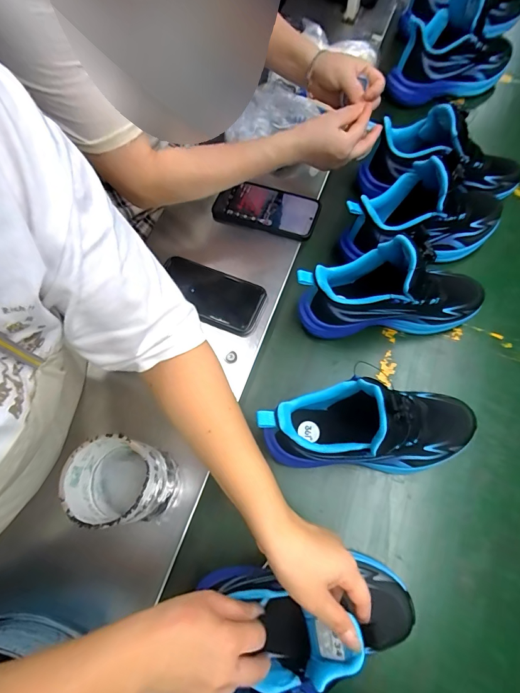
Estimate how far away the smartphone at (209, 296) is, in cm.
52.6
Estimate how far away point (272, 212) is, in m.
0.571
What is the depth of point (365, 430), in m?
0.365
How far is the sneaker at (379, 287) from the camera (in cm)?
48.0
